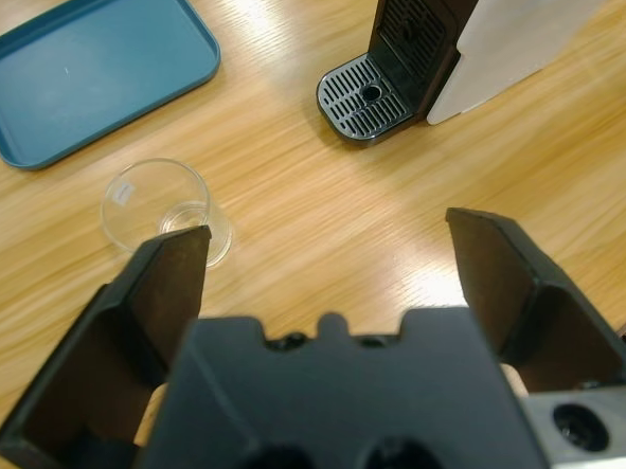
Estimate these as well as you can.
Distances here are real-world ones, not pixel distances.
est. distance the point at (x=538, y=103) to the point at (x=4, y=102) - 0.573 m
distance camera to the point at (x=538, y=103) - 0.348 m
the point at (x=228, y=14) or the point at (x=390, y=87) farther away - the point at (x=228, y=14)
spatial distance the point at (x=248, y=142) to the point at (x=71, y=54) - 0.217 m
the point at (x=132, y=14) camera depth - 0.362 m
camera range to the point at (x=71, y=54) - 0.348 m
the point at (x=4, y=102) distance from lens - 0.333 m
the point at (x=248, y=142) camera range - 0.328 m
